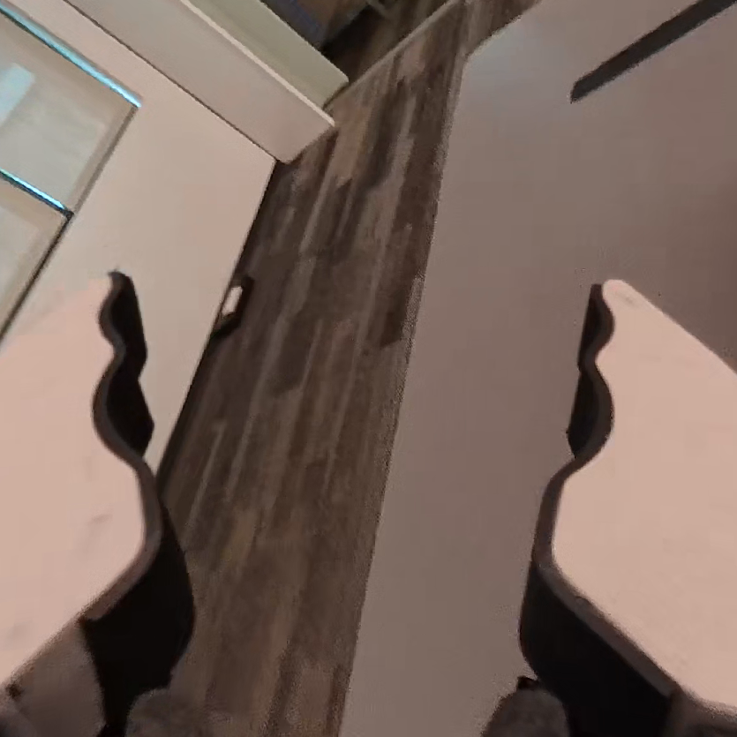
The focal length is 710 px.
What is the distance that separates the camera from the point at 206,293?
122.04 inches

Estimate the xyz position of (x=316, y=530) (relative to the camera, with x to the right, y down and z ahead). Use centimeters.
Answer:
(-13.2, 40.1, 182.2)

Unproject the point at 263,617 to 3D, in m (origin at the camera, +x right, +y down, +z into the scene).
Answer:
(-0.263, 0.612, 1.817)

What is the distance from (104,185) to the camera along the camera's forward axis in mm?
2929

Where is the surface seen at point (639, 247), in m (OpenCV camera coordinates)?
(0.156, -0.071, 0.406)

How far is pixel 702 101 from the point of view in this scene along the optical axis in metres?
0.422

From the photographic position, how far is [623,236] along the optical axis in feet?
1.378

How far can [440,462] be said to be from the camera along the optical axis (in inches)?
17.71

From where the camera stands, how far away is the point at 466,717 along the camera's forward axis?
35.0cm

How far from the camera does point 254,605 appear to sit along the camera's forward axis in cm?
186.6

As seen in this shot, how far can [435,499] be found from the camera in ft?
1.432

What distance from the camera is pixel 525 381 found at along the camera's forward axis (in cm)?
42.5
